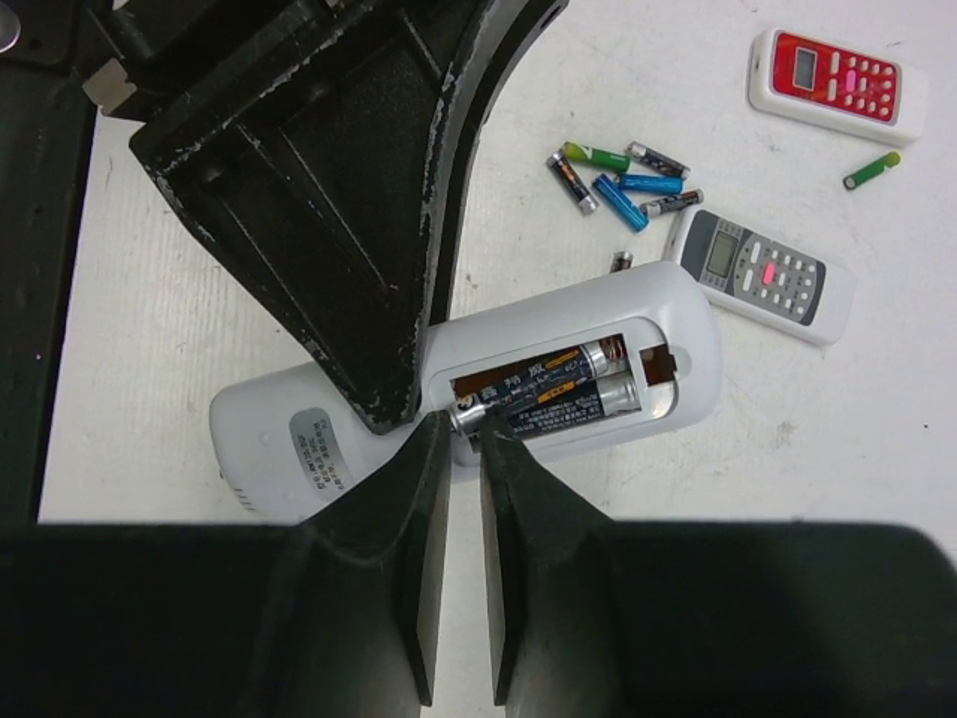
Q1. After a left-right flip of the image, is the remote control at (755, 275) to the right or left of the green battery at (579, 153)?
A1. Left

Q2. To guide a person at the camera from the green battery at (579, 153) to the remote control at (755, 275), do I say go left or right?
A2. Right

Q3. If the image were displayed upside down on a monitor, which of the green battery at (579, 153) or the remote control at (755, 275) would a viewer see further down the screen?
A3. The green battery

